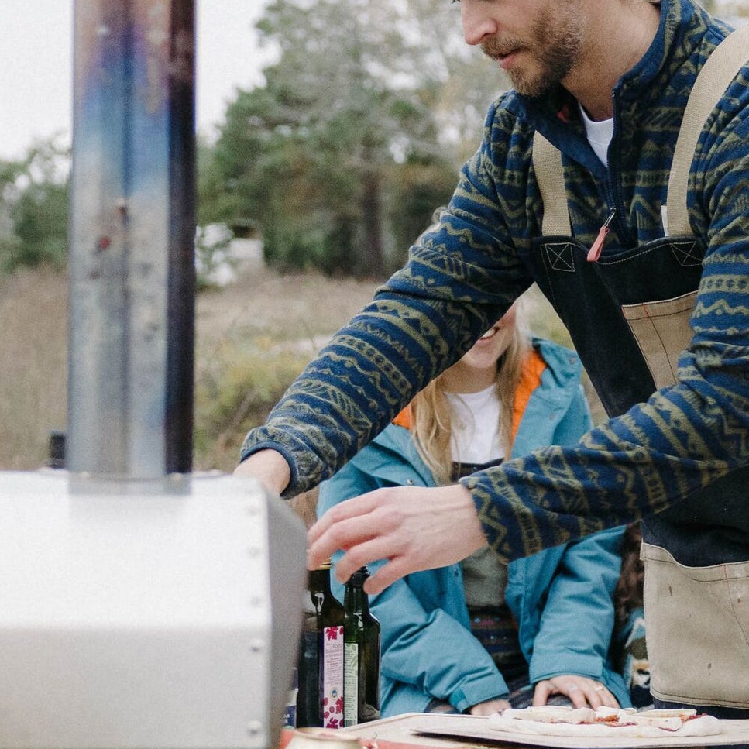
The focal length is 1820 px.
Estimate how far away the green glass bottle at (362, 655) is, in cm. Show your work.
Edges: (362, 568), (362, 722)
Actual size ≈ 24.2 cm
Size in the image = 722 - 568 = 154 px
Depth = focal length × actual size / size in the image = 1820 × 24.2 / 154 = 286.0 cm
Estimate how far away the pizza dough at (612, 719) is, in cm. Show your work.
Edges: (491, 716), (715, 718)
Actual size ≈ 24.2 cm
Size in the image = √((715 - 491)² + (718 - 716)²) = 224 px
Depth = focal length × actual size / size in the image = 1820 × 24.2 / 224 = 196.6 cm
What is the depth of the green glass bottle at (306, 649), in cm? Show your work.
Edges: (309, 572), (308, 727)
Actual size ≈ 20.8 cm
Size in the image = √((309 - 308)² + (727 - 572)²) = 155 px
Depth = focal length × actual size / size in the image = 1820 × 20.8 / 155 = 244.2 cm
